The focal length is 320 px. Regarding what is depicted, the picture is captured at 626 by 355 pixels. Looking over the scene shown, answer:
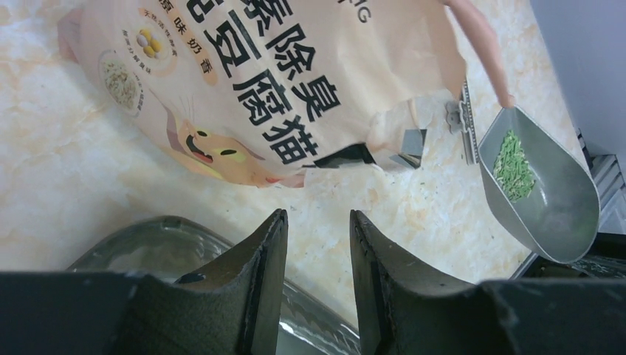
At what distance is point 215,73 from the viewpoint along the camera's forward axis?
0.180 m

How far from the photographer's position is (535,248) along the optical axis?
0.802ft

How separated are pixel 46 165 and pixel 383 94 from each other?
0.949ft

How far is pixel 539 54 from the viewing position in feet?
1.772

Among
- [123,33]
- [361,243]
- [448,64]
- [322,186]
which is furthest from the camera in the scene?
[322,186]

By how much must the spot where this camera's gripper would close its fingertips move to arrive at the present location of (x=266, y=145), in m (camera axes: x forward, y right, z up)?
(0.046, -0.032, 0.039)

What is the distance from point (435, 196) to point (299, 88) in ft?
1.109

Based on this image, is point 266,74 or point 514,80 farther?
point 514,80

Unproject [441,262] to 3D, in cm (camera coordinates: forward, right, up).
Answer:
(46.4, 18.0, -12.4)

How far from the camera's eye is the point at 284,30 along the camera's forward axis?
0.161 meters

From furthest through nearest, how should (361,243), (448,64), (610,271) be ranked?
1. (610,271)
2. (448,64)
3. (361,243)

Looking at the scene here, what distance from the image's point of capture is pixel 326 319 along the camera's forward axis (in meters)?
0.305

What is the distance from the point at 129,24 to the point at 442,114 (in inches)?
15.49

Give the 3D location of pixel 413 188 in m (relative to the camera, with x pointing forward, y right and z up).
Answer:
(0.437, 0.131, -0.015)

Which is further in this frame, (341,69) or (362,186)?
(362,186)

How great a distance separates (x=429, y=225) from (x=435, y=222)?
12mm

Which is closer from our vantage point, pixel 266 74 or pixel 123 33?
pixel 266 74

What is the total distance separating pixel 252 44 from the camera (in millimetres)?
165

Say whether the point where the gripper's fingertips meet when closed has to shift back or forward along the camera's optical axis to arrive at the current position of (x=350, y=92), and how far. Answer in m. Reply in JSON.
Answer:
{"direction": "forward", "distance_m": 0.020}

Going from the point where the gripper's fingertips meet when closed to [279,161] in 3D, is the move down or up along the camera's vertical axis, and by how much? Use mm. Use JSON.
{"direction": "up", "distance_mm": 29}

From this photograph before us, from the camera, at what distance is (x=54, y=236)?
0.276m

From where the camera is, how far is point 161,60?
19.3 cm

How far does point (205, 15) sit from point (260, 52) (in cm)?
3.2

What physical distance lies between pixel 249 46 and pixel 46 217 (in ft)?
0.816

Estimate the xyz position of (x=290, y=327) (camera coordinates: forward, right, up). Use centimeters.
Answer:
(26.2, -2.3, -12.3)

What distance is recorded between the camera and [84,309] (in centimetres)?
3.1

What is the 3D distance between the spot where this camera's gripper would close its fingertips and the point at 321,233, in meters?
0.237
